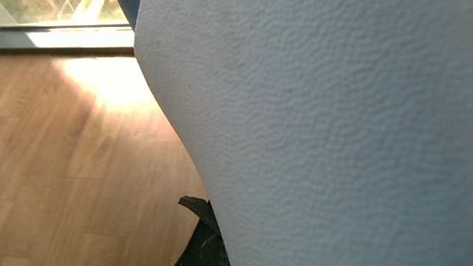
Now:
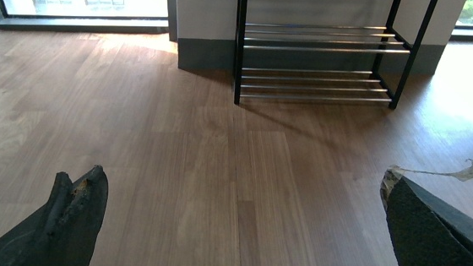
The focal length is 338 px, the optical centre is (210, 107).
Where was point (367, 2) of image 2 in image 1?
out of view
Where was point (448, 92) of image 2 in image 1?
out of view
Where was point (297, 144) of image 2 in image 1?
hidden
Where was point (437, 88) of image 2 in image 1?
out of view
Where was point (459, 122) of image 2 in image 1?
out of view
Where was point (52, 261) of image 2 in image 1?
on the gripper
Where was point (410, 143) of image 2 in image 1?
out of view
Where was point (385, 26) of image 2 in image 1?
out of view
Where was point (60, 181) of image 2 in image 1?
on the gripper
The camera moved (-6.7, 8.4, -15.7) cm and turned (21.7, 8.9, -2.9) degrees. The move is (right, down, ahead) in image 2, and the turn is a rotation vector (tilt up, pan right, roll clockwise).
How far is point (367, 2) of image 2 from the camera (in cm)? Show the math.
In image 1: out of view, so can't triangulate
Depth by eye ≈ 115.9 cm
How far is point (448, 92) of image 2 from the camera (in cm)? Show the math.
In image 1: out of view, so can't triangulate
Depth by eye ≈ 111.8 cm
